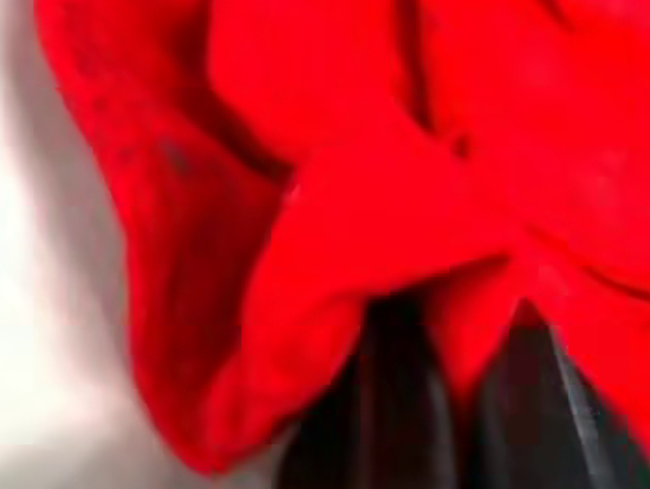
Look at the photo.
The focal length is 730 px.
How far does point (x=197, y=478) lie from the point of view of this shot? Approximately 79 mm.
How far does point (x=67, y=144) lie from the point of view of this shot? Approximately 85 mm.
How far does point (x=546, y=330) lie from the point of view of this shot? Approximately 70 mm.
How far does point (x=233, y=447) lie from the point of view of this shot? Approximately 76 mm.
How far does point (x=446, y=313) lie from the point of view of this shot? Approximately 69 mm.
How far does point (x=2, y=292) lie from the point of view of this shot? Approximately 79 mm.
In three-dimensional space, how far apart are point (x=649, y=194) and point (x=2, y=292)? They're about 113 mm apart.
Range to point (x=649, y=194)? 136 mm.
